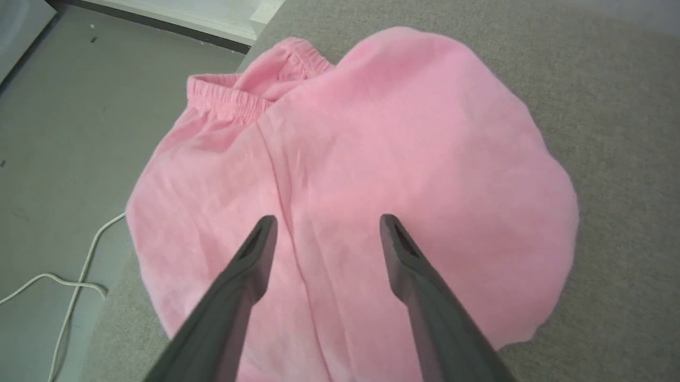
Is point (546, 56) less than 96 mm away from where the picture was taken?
nope
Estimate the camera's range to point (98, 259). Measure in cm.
Close to 65.2 cm.
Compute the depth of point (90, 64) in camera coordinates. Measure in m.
It's about 0.847 m away.
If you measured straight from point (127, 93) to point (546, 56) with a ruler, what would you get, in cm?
Roughly 101.2 cm.
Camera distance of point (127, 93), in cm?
The camera is 77.7 cm from point (127, 93).
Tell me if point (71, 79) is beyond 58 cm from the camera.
yep
